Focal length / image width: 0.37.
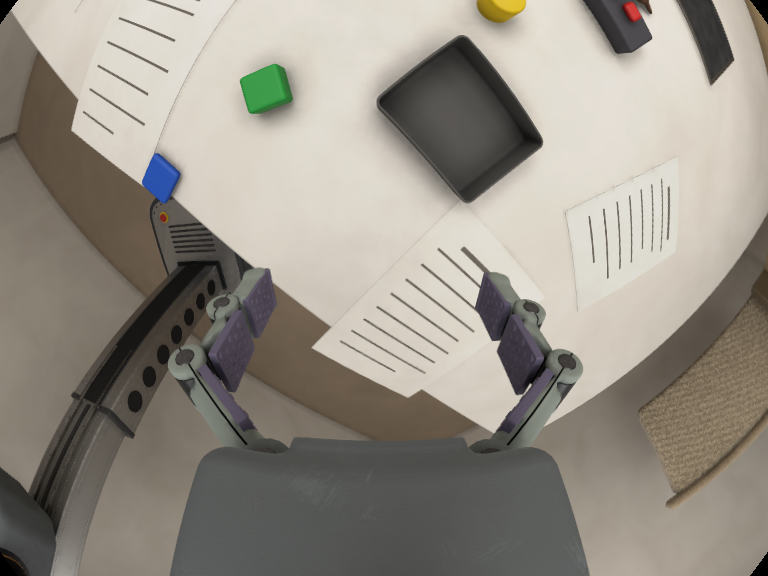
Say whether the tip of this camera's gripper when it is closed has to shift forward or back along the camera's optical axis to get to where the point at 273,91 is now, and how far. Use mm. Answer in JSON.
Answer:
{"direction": "forward", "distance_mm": 102}

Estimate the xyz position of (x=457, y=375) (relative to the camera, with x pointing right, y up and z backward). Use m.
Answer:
(0.154, -0.184, -0.557)

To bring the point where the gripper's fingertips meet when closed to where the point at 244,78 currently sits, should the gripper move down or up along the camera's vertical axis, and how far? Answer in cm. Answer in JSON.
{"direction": "up", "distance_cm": 23.8}

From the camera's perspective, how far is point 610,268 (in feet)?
1.361

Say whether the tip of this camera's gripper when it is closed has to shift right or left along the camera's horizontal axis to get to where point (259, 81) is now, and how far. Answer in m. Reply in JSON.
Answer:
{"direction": "left", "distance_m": 0.136}

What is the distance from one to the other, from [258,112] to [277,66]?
2.40 inches

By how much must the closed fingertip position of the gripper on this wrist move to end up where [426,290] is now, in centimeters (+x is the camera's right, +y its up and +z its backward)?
(7.0, -0.4, -29.3)

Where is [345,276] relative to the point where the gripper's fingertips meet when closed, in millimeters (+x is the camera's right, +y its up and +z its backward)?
(-54, 17, -279)

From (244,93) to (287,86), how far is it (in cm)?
5.1

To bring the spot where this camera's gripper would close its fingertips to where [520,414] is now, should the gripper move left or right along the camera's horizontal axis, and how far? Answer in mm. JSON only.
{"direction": "right", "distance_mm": 42}

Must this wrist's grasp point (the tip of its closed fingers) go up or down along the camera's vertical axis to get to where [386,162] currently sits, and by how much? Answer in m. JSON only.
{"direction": "up", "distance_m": 0.157}

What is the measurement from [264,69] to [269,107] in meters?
0.048

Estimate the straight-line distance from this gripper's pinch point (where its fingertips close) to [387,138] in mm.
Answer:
250

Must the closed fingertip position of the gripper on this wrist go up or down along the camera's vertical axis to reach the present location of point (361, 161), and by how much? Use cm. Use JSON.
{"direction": "up", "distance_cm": 15.8}

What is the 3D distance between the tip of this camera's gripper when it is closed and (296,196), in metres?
0.266

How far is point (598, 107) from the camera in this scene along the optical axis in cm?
26.4

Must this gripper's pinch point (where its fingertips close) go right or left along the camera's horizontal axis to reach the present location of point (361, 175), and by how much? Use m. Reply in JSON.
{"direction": "left", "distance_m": 0.025}

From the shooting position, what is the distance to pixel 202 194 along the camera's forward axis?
0.335 metres

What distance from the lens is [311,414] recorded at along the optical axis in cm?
187.8

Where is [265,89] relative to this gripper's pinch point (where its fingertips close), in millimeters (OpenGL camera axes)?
(-129, 222, -100)
